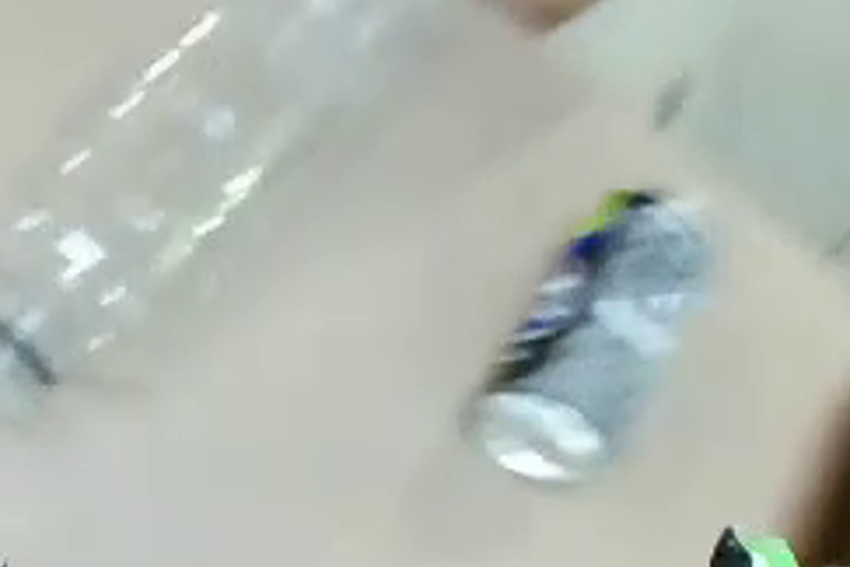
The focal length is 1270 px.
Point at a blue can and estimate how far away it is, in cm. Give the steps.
Location: (596, 337)
Edge pixels: (520, 475), (675, 197)
Apparent size = sqrt((675 - 520)**2 + (475 - 197)**2) = 318 px
Actual size ~ 12.3 cm
Depth = focal length * actual size / apparent size = 1270 * 12.3 / 318 = 49.1 cm
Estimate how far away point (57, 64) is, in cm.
49.0
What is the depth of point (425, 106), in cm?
52.1
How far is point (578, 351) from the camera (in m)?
0.456
